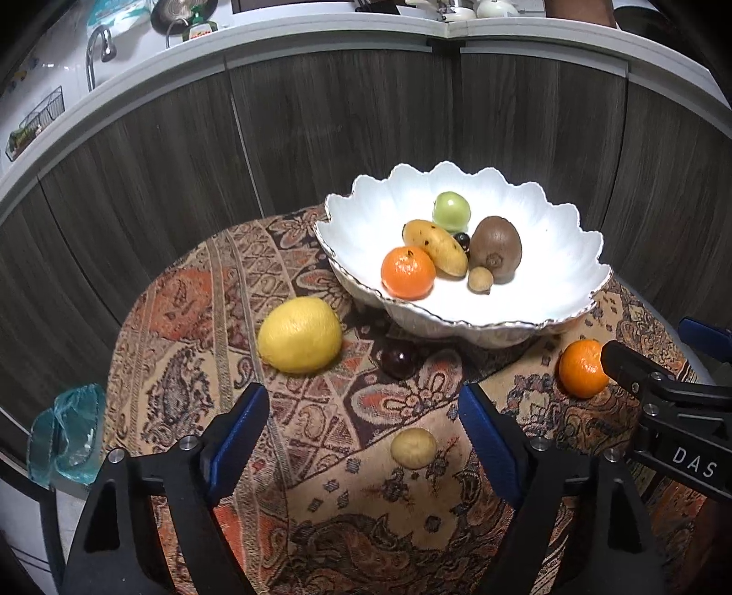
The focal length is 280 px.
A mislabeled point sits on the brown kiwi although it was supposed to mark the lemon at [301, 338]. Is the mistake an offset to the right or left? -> right
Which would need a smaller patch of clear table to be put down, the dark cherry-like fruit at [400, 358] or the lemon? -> the dark cherry-like fruit
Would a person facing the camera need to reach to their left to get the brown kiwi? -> yes
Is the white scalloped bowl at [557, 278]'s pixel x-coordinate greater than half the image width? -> yes
